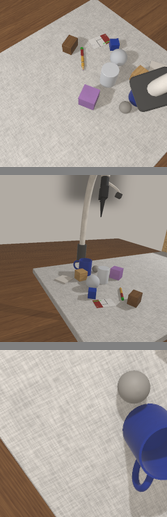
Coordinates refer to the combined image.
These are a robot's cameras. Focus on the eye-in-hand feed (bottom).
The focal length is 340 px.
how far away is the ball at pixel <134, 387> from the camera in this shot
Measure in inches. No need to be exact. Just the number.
16
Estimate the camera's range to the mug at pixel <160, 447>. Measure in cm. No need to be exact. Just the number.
49
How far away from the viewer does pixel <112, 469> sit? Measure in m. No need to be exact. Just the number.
0.50
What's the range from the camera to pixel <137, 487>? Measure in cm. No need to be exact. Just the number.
45
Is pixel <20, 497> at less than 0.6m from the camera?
no
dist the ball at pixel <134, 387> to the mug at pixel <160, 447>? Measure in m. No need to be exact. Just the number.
0.12
